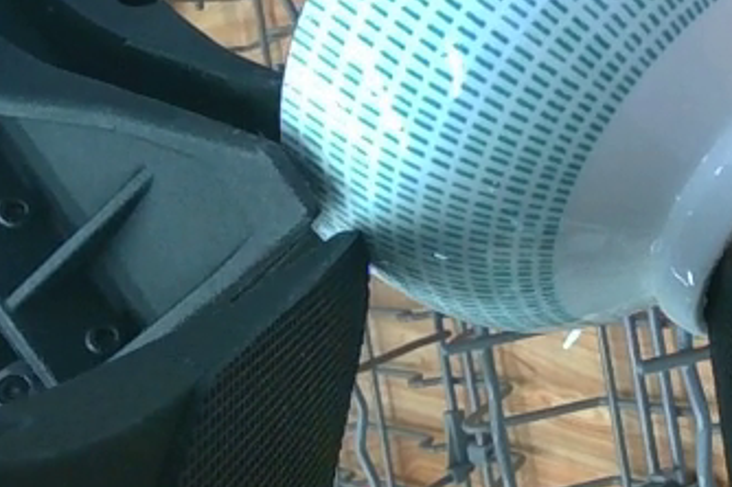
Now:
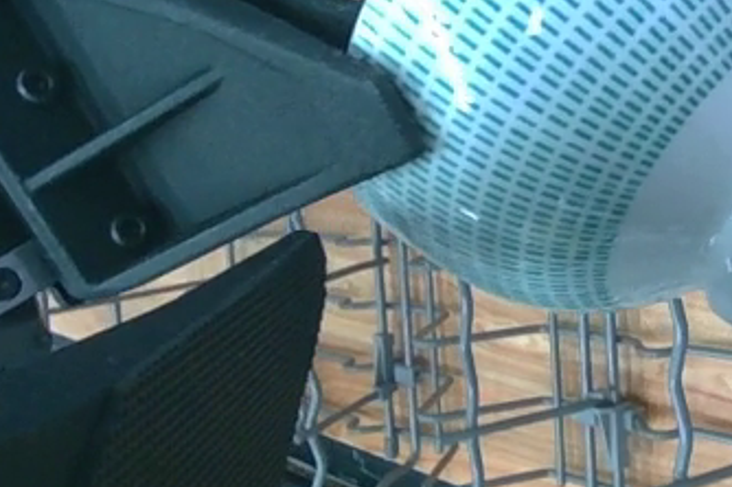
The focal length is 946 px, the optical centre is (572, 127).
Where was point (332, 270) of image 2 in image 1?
[403, 345]
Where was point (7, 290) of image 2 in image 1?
moved
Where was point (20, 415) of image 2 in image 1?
on the gripper
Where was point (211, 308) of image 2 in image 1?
on the gripper
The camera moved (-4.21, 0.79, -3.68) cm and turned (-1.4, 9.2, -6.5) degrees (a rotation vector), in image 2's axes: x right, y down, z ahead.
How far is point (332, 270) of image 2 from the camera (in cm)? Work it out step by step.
In image 1: (403, 345)
Lens distortion: small
With the camera's turn undone = (403, 345) rotated by (1.4, -9.2, 6.5) degrees = (218, 300)
Parallax in x = 218 - 332 = -114 px
Pixels from centre = 218 - 572 = -354 px
Depth = (focal length · move right - pixels from centre · move ahead) / parallax = (946 · (-4.21) - (-354) · (-3.68)) / (-114) = (-3982.66 - 1302.72) / (-114) = -5285.38 / (-114) = 46.4 cm
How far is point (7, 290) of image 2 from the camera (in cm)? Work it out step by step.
In image 1: it moved, so can't triangulate
Depth ≈ 16.8 cm
